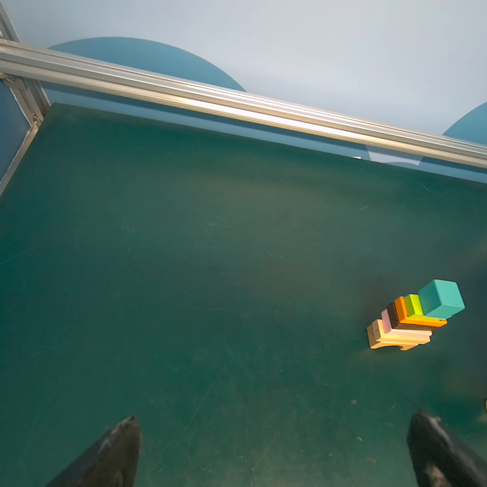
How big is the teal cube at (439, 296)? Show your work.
Physical span: about 4.6 cm
Edge pixels: (434, 280), (447, 318)
Span in the image = sqrt((447 - 434)^2 + (318 - 280)^2) = 40 px
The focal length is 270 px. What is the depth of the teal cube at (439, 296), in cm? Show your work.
Depth = focal length * physical span / span in the image = 270 * 4.6 / 40 = 31.1 cm
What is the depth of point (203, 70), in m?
0.449
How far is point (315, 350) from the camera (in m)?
0.373
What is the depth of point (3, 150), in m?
0.400
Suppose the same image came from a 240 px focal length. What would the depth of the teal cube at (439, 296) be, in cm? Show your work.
Depth = focal length * physical span / span in the image = 240 * 4.6 / 40 = 27.6 cm
